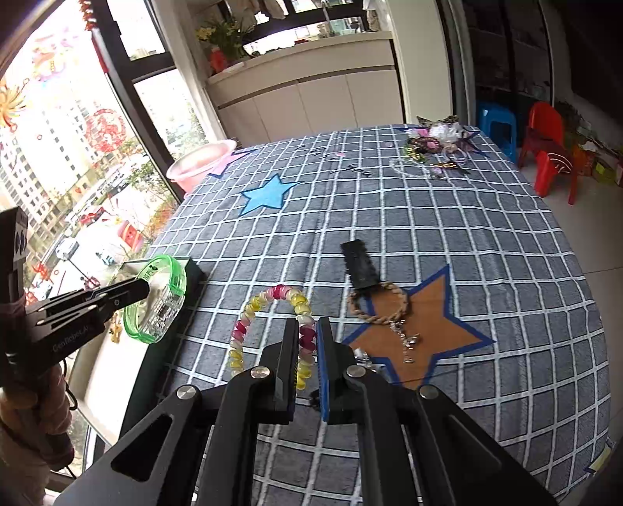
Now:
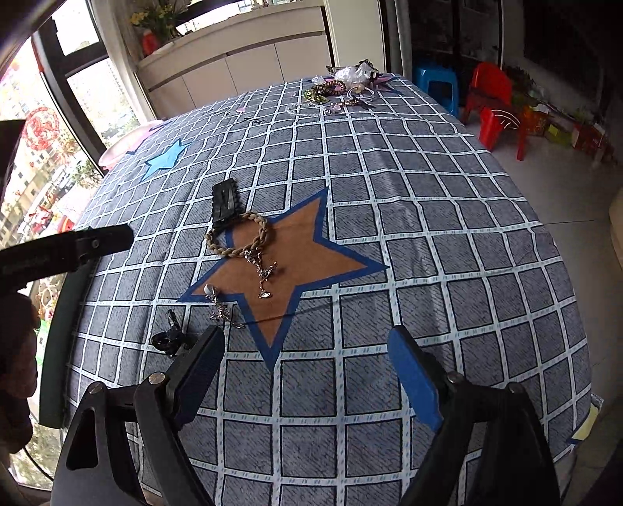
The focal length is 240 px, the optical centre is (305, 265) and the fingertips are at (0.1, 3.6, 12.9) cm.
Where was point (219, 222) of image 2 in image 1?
[362, 289]
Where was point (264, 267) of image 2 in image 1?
[407, 337]
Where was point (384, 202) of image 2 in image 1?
[491, 283]
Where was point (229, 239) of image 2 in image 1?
[370, 306]
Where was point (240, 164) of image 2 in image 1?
[363, 224]
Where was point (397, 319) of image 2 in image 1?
[498, 381]
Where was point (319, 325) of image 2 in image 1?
[448, 385]
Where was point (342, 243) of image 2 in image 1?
[464, 319]
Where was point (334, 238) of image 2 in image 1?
[458, 315]
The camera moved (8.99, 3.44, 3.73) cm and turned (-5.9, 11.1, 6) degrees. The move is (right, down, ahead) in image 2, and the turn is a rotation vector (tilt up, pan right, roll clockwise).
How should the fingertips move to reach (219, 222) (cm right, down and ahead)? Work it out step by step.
Match in image 1: (362, 289)
Lens distortion: small
Corrected for the turn = (362, 289) rotated by (5.9, -11.1, -6) degrees = (315, 260)
Parallax in x = 315 - 219 = 96 px
Pixels from centre = 315 - 305 = 10 px
Depth = (focal length · move right - pixels from centre · move ahead) / parallax = (240 · 8.99 - 10 · 3.73) / 96 = (2157.6 - 37.3) / 96 = 2120.3 / 96 = 22.1 cm
Right of the camera ≈ -8.3 cm
Down from the camera ≈ -4.2 cm
Offset = (right, down, depth) - fingertips = (-8.3, -4.2, 22.1) - (0.1, 3.6, 12.9) = (-8.4, -7.8, 9.2) cm
Would closing now pinch that exact spot? no
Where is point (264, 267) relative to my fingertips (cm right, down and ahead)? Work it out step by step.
Match in image 1: (407, 337)
Lens distortion: too large to triangulate
Estimated depth ≈ 18.5 cm
Right of the camera = (x - centre x) · depth / focal length = (264 - 305) · 18.5 / 240 = -3.2 cm
Down from the camera = (y - centre y) · depth / focal length = (267 - 265) · 18.5 / 240 = 0.2 cm
Offset = (right, down, depth) - fingertips = (-3.2, 0.2, 18.5) - (0.1, 3.6, 12.9) = (-3.3, -3.4, 5.6) cm
Would closing now pinch that exact spot? no
